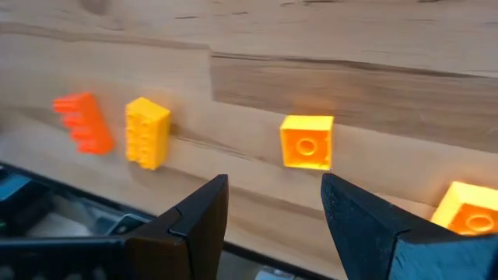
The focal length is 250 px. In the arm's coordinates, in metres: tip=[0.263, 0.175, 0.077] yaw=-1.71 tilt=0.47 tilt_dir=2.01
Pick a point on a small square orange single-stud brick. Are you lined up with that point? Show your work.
Small square orange single-stud brick: pixel (307, 141)
Going straight down, the gripper lands at: (320, 100)
Offset right in the picture: about 0.000 m
Offset up in the picture: about -0.021 m
Picture right, in the arm's axes = (cos(yaw), sin(yaw)) = (cos(-1.71), sin(-1.71)) = (-0.139, -0.990)
Picture up, in the arm's axes = (-sin(yaw), cos(yaw)) = (0.990, -0.139)
Move = offset right * picture right + offset up * picture up = 0.000 * (-0.139, -0.990) + (-0.021) * (0.990, -0.139) = (-0.021, 0.003) m
Target = tip + move = (0.263, 0.175) + (-0.021, 0.003) = (0.242, 0.178) m
Length of the move = sqrt((-0.021)^2 + 0.003^2) = 0.021 m
Lined up (within 0.02 m)? 0.021 >= 0.02, so no
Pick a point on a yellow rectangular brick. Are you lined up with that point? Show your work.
Yellow rectangular brick: pixel (146, 132)
Going straight down, the gripper lands at: (320, 100)
Offset right in the picture: about -0.139 m
Offset up in the picture: about -0.045 m
Picture right, in the arm's axes = (cos(yaw), sin(yaw)) = (cos(-1.71), sin(-1.71)) = (-0.139, -0.990)
Picture up, in the arm's axes = (-sin(yaw), cos(yaw)) = (0.990, -0.139)
Move = offset right * picture right + offset up * picture up = -0.139 * (-0.139, -0.990) + (-0.045) * (0.990, -0.139) = (-0.025, 0.144) m
Target = tip + move = (0.263, 0.175) + (-0.025, 0.144) = (0.238, 0.319) m
Length of the move = sqrt((-0.025)^2 + 0.144^2) = 0.146 m
Lined up (within 0.02 m)? 0.146 >= 0.02, so no
